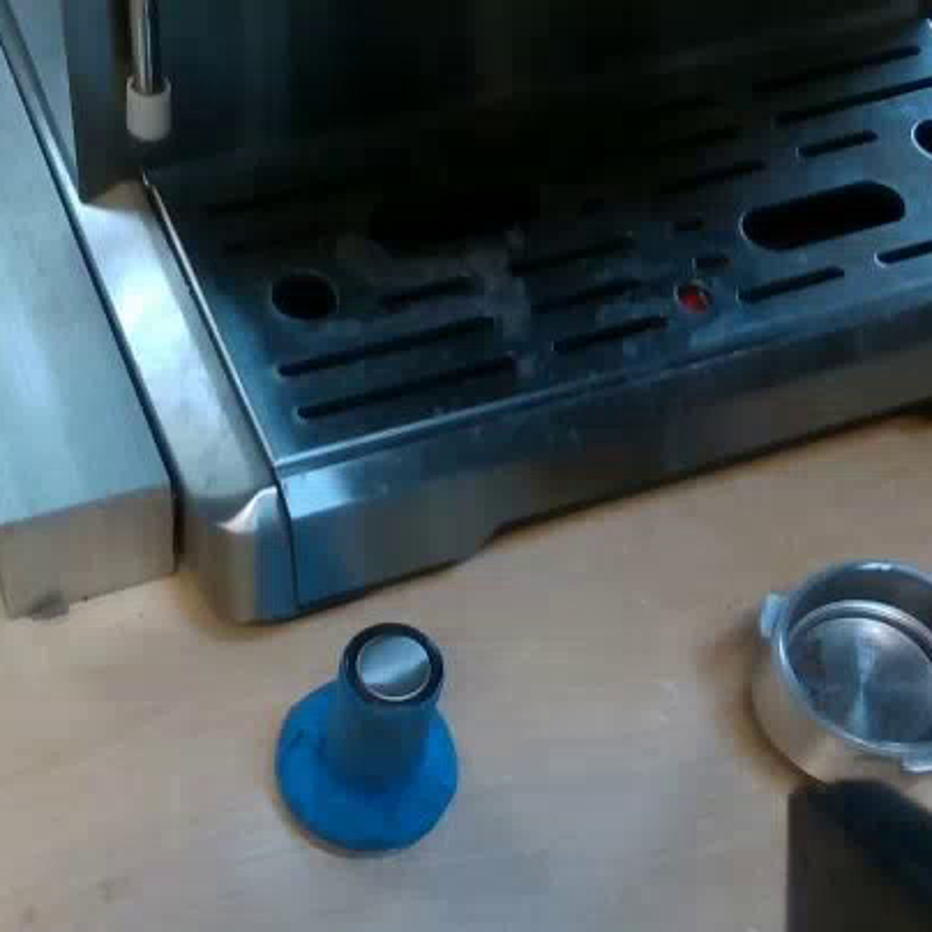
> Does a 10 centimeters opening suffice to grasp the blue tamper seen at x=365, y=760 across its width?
Yes
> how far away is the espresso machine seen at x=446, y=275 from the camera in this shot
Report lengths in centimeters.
41.4 centimeters
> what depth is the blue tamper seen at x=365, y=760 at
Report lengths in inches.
14.1 inches
